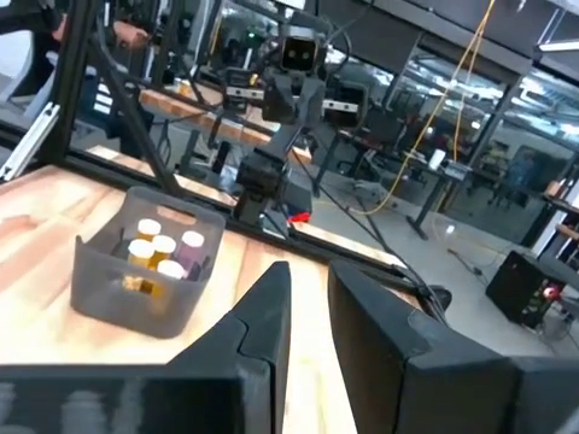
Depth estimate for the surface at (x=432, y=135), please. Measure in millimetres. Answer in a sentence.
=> In camera coordinates, the surface at (x=432, y=135) has a depth of 4665 mm.
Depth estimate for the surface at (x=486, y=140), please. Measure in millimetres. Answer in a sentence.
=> In camera coordinates, the surface at (x=486, y=140) has a depth of 4661 mm.
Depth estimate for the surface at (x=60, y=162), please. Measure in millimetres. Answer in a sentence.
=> In camera coordinates, the surface at (x=60, y=162) has a depth of 681 mm.
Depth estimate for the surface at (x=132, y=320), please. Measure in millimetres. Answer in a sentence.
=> In camera coordinates, the surface at (x=132, y=320) has a depth of 402 mm.
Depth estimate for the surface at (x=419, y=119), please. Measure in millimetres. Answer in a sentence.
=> In camera coordinates, the surface at (x=419, y=119) has a depth of 4580 mm.
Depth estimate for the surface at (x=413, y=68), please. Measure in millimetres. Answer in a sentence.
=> In camera coordinates, the surface at (x=413, y=68) has a depth of 4421 mm.
